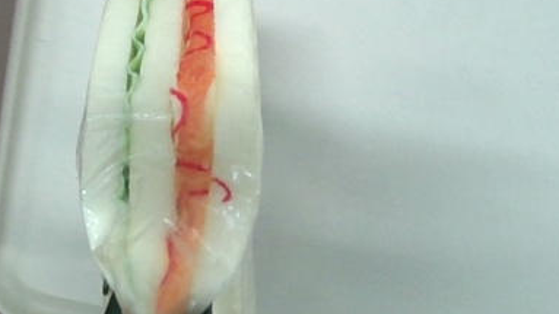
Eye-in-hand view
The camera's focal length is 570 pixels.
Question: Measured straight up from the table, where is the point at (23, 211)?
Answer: 0.0cm.

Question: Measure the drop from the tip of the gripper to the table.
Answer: 15.2cm.

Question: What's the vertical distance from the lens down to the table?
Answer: 29.8cm.

